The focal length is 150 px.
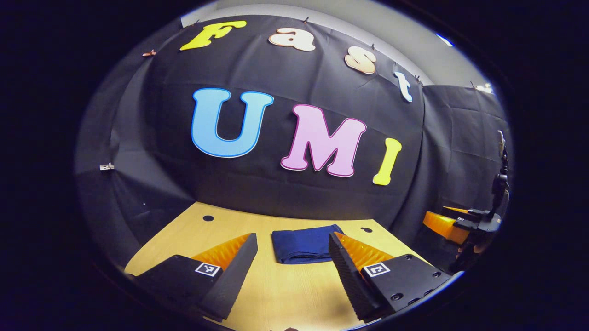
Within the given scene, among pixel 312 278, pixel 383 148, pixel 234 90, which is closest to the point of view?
pixel 312 278

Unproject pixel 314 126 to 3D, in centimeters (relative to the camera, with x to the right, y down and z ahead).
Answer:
(9.0, -20.0, 59.3)

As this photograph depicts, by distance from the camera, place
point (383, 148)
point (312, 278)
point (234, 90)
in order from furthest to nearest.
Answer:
point (383, 148)
point (234, 90)
point (312, 278)

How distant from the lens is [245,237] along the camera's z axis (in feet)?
0.412

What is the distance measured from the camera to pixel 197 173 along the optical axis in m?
0.579

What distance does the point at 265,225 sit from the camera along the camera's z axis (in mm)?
681

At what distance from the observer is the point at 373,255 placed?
83 millimetres

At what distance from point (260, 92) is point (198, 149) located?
38.3 centimetres

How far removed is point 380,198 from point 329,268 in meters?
0.584

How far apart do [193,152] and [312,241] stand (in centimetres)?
68.2

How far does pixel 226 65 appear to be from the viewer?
45.4 cm

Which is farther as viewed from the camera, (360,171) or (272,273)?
(360,171)

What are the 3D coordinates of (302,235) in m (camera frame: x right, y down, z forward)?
(0.038, 0.341, 0.594)

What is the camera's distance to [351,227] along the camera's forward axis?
0.753 metres

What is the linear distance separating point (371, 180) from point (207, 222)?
0.886 metres

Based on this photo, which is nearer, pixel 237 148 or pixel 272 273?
pixel 272 273

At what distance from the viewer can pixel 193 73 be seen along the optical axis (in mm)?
428

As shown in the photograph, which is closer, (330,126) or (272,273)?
(272,273)

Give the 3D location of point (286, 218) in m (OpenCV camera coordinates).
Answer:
(-0.037, 0.322, 0.778)

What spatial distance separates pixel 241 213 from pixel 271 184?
290mm

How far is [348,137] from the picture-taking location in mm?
633

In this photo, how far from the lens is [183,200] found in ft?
2.054

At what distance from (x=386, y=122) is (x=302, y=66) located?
54.9cm
